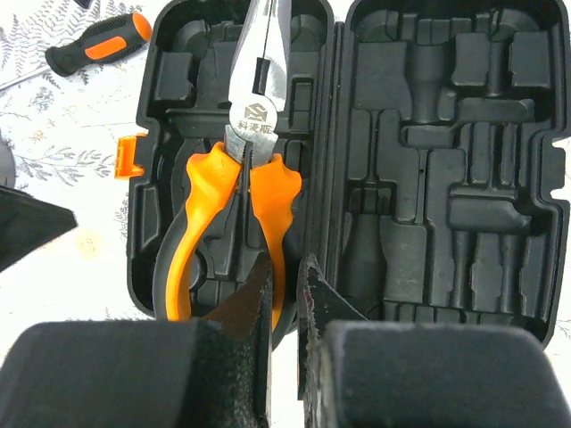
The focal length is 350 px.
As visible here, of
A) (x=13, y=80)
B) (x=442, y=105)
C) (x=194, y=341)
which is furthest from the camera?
(x=13, y=80)

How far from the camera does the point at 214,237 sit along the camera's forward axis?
0.273m

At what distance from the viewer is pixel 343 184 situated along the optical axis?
24.4cm

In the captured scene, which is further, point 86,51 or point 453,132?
point 86,51

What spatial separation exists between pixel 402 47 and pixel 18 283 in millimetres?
386

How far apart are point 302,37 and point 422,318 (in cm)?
23.2

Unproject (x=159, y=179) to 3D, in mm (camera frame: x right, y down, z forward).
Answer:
(-101, -30, 271)

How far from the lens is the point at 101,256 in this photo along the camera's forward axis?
0.305 metres

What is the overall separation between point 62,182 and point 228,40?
197mm

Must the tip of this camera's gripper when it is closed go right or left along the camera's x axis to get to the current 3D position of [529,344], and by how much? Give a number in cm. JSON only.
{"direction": "right", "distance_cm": 2.3}

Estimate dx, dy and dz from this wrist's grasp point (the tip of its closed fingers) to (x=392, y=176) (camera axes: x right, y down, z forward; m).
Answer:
(0.073, -0.048, 0.094)

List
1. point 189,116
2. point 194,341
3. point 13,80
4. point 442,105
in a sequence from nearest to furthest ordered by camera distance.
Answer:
point 194,341 < point 442,105 < point 189,116 < point 13,80

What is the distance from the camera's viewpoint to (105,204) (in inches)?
12.10

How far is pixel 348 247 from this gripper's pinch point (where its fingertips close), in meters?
0.110

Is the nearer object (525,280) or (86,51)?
(525,280)

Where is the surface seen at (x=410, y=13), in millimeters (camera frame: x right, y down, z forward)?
(93, -155, 262)

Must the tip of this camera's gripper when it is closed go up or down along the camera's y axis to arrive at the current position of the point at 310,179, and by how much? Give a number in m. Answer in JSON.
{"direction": "up", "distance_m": 0.046}

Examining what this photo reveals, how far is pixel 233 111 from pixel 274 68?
21mm

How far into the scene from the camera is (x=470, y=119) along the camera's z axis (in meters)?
0.245

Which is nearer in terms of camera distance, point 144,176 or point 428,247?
point 428,247

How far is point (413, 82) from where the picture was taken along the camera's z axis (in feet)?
0.830

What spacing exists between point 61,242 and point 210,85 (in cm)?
19.5

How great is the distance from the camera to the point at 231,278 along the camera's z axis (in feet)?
0.885

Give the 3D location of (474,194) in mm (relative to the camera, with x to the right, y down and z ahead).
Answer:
(127, -16, 238)

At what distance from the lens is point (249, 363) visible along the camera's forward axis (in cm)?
6.4

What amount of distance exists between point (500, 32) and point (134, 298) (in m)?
0.333

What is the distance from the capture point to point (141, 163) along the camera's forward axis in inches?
10.53
